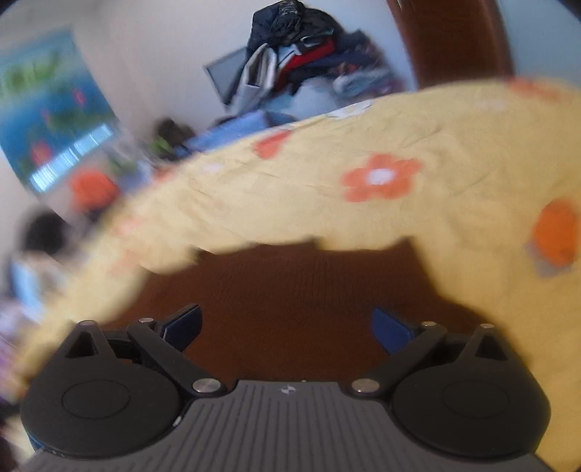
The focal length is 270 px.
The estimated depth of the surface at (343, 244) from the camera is 24.5 cm.
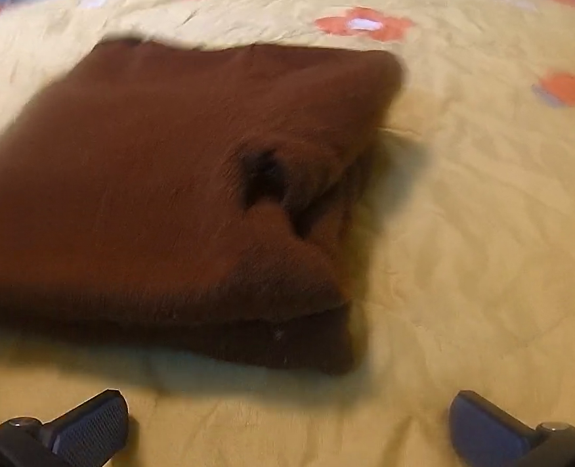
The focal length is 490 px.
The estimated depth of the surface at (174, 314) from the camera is 13.9 cm.
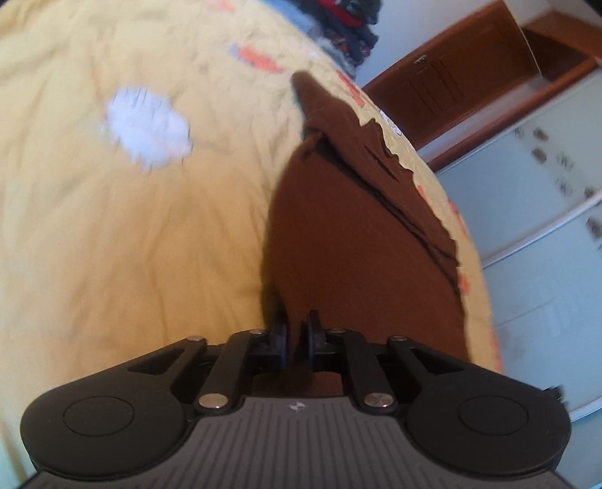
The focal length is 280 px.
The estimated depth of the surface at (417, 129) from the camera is 251.2 cm.
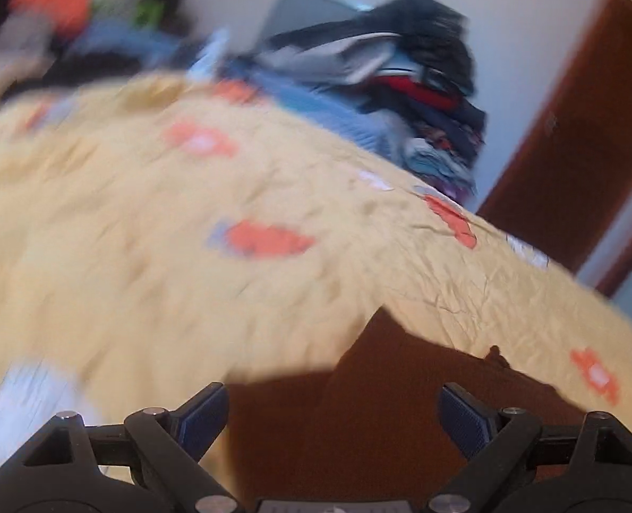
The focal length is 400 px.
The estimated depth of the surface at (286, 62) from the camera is 183.9 cm.
